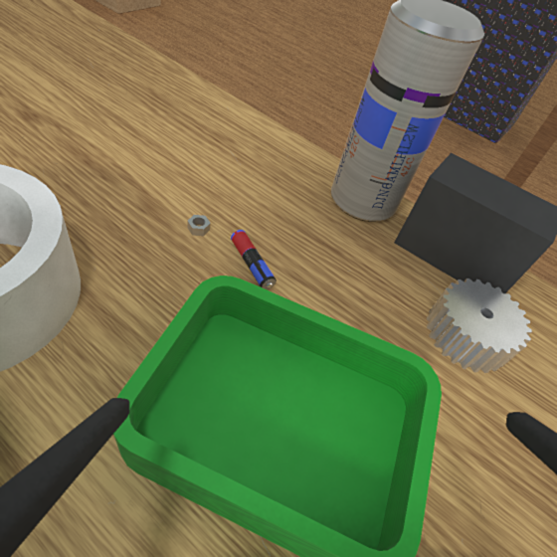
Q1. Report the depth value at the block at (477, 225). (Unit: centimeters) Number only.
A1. 26.1

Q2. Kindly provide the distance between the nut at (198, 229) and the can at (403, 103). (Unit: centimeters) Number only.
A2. 14.4

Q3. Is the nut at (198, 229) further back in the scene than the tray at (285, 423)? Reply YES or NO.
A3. YES

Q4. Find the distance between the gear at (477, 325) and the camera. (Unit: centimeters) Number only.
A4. 23.8

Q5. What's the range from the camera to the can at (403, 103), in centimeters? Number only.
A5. 24.5

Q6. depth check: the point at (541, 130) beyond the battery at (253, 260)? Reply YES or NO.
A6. YES

